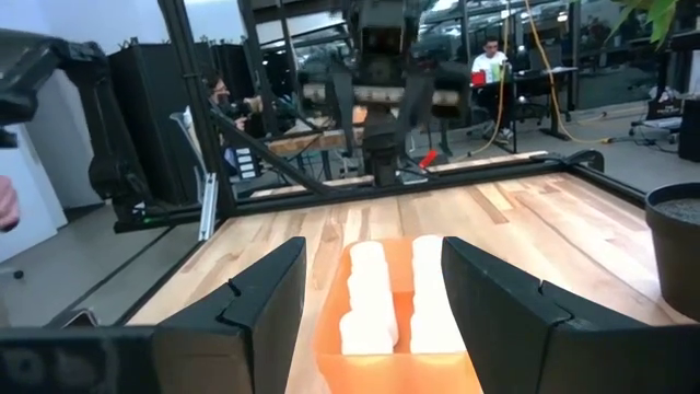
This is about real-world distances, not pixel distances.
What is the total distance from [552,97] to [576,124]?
0.599 m

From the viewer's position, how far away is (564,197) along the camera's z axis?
60.0 centimetres

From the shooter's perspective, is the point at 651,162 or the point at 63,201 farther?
the point at 63,201

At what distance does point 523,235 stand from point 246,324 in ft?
1.692

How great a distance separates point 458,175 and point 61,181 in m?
4.622

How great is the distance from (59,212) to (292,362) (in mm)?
4596

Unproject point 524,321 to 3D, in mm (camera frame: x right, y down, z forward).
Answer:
(32, 22, 64)

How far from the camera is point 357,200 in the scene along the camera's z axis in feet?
2.542

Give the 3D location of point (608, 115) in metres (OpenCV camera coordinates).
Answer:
(3.083, -0.968, 4.165)

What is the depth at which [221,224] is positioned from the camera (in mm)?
772

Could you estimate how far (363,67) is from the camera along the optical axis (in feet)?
1.250

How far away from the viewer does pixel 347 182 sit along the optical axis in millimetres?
830

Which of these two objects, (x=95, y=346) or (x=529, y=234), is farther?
(x=529, y=234)

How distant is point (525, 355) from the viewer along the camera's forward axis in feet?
0.211

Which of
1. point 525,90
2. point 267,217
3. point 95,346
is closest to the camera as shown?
point 95,346

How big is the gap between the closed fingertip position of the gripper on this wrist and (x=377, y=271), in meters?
0.245

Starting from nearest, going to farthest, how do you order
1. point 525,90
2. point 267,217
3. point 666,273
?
point 666,273 → point 267,217 → point 525,90

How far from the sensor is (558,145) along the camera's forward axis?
3.442 metres

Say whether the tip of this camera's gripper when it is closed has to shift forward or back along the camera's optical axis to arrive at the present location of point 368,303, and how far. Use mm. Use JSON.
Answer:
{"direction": "forward", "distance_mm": 192}

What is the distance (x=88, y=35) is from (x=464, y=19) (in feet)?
12.467

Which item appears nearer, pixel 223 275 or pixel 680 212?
pixel 680 212

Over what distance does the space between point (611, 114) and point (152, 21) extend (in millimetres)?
5144

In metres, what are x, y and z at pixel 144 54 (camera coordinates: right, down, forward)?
(-1.870, -1.318, 3.249)

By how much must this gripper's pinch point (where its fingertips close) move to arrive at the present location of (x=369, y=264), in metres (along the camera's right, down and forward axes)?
(0.010, 0.048, 0.245)

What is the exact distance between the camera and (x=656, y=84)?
344.3 cm

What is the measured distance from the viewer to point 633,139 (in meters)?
3.460

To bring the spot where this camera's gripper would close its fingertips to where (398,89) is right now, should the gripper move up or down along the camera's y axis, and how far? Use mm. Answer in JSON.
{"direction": "up", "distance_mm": 135}
